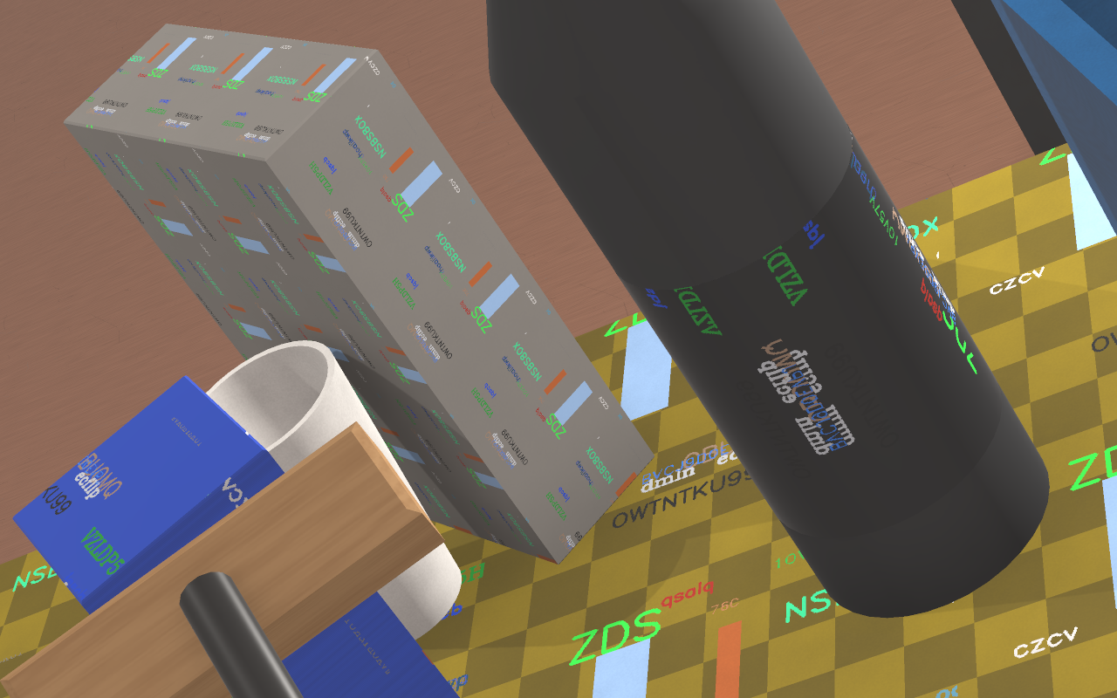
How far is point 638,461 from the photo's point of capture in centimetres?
111.2

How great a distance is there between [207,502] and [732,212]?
0.182 metres

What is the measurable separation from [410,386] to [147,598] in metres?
0.477

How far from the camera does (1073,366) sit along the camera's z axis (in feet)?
3.371

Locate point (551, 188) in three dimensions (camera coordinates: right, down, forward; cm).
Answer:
(-0.8, -17.3, 309.4)

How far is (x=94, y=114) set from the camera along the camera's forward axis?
1.097m

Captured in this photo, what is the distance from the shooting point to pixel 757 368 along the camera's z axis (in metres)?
0.912

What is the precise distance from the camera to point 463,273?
1049 millimetres

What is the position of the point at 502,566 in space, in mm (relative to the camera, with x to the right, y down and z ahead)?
(-22, 84, 1116)

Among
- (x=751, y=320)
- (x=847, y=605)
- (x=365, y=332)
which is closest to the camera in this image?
(x=751, y=320)

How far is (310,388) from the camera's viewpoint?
1.104 m

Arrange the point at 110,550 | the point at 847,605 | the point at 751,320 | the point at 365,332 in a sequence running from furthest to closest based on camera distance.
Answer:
the point at 365,332, the point at 847,605, the point at 751,320, the point at 110,550

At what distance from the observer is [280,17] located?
12.501 feet

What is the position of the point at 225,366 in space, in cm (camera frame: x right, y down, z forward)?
(-36.7, 2.0, 316.9)

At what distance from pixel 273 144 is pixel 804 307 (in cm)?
20.9

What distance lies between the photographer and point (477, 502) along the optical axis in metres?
1.106

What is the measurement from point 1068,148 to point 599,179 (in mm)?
317

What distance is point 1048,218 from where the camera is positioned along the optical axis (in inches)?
43.39

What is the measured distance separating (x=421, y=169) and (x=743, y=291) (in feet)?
0.592

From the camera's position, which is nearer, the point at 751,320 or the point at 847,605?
the point at 751,320

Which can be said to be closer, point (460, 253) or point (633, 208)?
point (633, 208)

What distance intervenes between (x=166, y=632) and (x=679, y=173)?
12.86 inches

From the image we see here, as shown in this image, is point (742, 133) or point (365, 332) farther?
point (365, 332)
